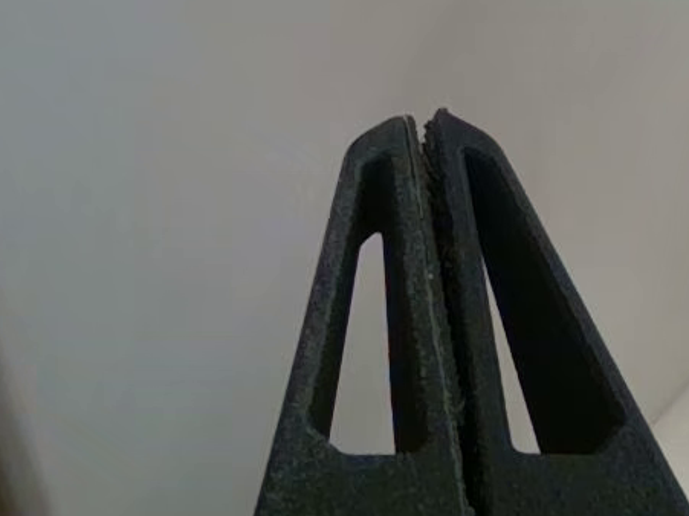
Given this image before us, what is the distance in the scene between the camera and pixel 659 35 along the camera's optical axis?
637 millimetres

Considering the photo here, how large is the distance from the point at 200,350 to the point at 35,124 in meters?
0.16

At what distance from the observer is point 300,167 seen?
0.45 meters

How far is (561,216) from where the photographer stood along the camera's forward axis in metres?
0.67

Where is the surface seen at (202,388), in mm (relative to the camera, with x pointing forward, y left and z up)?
(485, 68, -62)

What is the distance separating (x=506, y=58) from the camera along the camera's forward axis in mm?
526

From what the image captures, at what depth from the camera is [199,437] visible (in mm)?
506

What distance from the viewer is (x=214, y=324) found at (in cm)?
46.7

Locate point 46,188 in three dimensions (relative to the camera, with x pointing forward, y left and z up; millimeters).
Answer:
(364, 109, 26)

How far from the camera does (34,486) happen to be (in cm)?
45.3

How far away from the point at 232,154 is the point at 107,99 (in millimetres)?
71

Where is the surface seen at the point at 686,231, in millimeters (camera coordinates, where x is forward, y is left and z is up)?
(870, -298, 24)

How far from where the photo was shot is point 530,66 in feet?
1.79

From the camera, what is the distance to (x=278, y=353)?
0.52 metres
